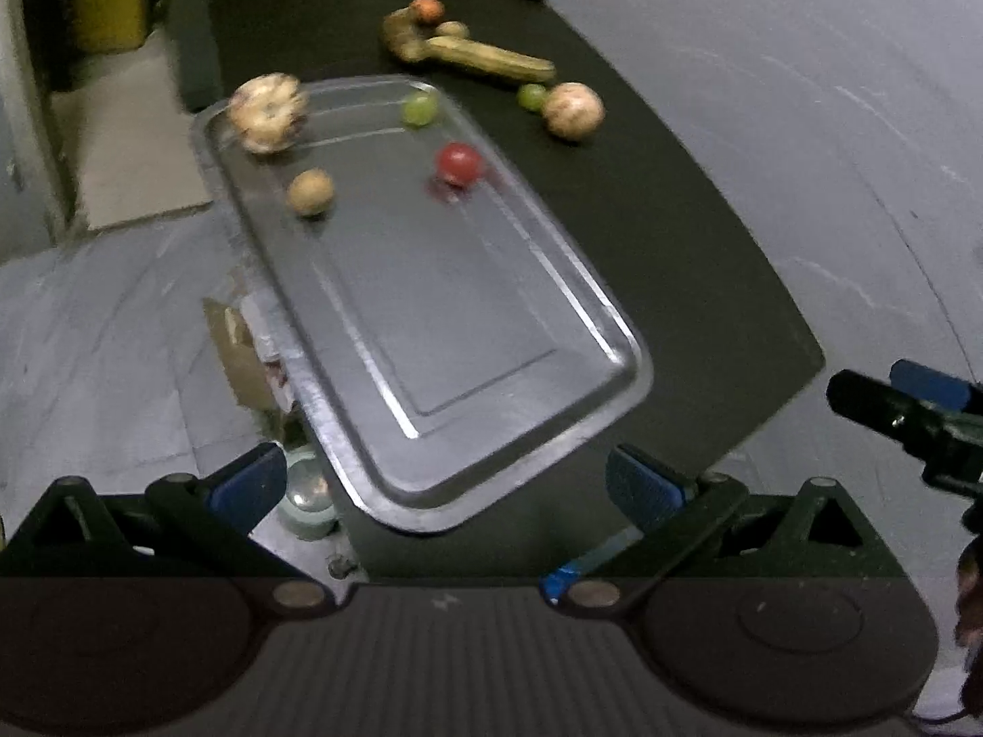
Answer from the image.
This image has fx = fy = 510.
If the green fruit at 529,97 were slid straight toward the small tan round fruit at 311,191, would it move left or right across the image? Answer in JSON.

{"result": "left"}

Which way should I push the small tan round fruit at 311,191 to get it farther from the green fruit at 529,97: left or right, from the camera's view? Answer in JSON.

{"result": "left"}

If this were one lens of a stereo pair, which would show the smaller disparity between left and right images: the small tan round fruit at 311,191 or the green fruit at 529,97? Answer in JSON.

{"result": "the green fruit"}

